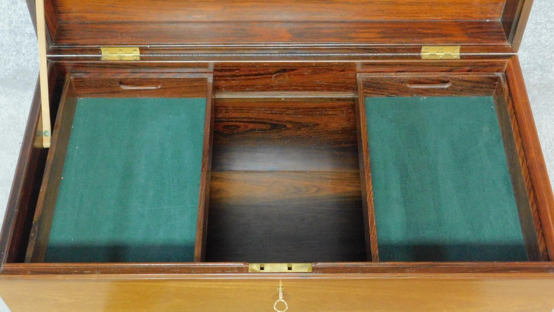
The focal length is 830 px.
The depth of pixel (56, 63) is 1.045 m.
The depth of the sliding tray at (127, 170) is 1.037 m.
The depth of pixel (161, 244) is 0.977 m.
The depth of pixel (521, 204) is 0.981 m.
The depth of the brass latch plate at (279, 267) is 0.904 m.
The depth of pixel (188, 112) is 1.083 m.
